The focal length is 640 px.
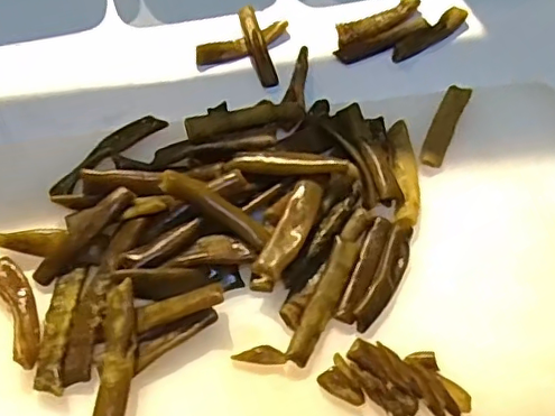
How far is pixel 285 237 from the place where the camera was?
0.419 metres

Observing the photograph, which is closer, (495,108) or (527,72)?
(495,108)

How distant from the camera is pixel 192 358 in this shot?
39.7 cm

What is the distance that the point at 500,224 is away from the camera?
46.0 centimetres

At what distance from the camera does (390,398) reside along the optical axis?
0.384 metres

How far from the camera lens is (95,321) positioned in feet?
1.308

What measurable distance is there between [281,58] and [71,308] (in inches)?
10.74

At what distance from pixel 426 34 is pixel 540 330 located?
274 mm

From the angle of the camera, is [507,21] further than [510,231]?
Yes

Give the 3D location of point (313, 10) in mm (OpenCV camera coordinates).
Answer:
(32, -177, 575)

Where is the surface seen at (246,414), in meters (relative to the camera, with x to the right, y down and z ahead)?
(-0.019, 0.124, 0.384)

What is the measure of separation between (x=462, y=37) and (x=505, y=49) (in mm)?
70

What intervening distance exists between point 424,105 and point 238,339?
0.237 metres

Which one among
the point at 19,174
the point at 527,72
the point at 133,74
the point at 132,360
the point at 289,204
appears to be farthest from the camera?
the point at 527,72

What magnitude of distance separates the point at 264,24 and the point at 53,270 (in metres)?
0.287

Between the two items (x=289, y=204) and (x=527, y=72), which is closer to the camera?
(x=289, y=204)

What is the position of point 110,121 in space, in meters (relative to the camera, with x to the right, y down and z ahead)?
(-0.136, -0.071, 0.524)

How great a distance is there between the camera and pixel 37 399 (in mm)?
386

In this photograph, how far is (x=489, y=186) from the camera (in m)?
0.475

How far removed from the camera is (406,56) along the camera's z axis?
1.808 ft

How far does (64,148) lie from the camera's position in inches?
19.85

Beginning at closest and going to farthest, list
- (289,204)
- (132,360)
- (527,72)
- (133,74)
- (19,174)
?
(132,360), (289,204), (19,174), (133,74), (527,72)

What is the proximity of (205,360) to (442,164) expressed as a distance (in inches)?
8.87
